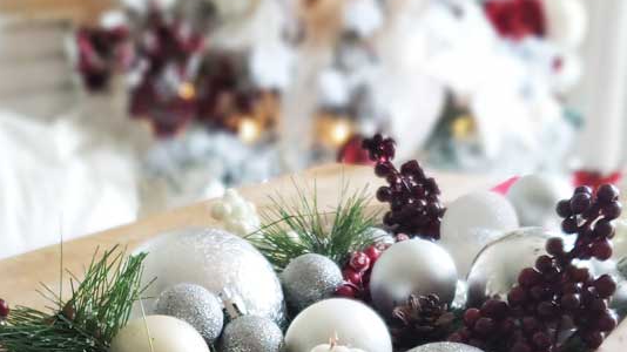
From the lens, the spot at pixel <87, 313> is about 828 millimeters away.
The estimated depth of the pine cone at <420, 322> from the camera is 909 millimeters.
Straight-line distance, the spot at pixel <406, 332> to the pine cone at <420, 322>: 12 millimeters.
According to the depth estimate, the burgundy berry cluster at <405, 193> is 1027 millimeters from the camera.
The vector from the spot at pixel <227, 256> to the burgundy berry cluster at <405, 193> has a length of 170 millimeters.
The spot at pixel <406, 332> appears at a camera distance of 915 millimeters.
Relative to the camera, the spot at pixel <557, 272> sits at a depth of 858 millimeters.
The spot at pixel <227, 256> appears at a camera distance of 911 millimeters.
